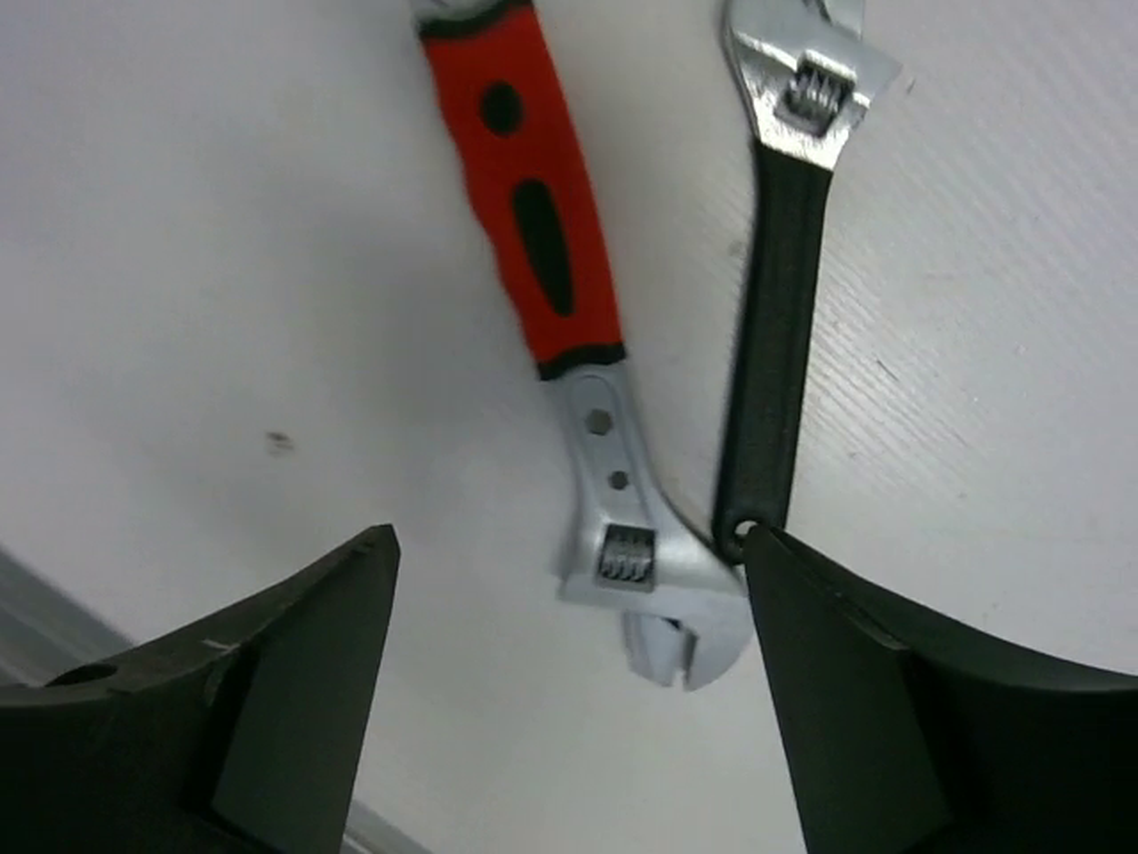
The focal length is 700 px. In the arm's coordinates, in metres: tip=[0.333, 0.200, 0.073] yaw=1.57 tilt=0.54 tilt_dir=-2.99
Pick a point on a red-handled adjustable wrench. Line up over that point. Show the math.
Red-handled adjustable wrench: at (637, 561)
Spot straight below the gripper: (592, 426)
Gap right in the image ≈ 0.015 m
Gap up in the image ≈ -0.046 m
Image right, in the arm's axes = (cos(yaw), sin(yaw)) = (cos(1.57), sin(1.57)) = (0.001, 1.000)
Image up, in the arm's axes = (-sin(yaw), cos(yaw)) = (-1.000, 0.001)
Move = gap right * image right + gap up * image up = 0.015 * (0.001, 1.000) + (-0.046) * (-1.000, 0.001) = (0.046, 0.015) m
Target = tip + move = (0.333, 0.200) + (0.046, 0.015) = (0.379, 0.215) m
Length of the move = sqrt(0.046^2 + 0.015^2) = 0.048 m
Lined up to begin with (within 0.02 m)? 0.048 >= 0.02, so no
